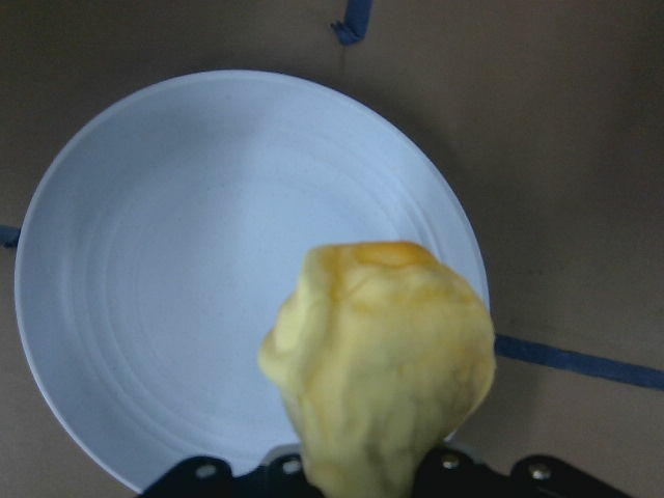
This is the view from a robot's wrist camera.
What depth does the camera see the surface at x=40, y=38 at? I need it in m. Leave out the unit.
0.212
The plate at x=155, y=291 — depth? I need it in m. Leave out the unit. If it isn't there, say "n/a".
0.230
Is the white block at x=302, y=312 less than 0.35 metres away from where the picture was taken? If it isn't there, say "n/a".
n/a
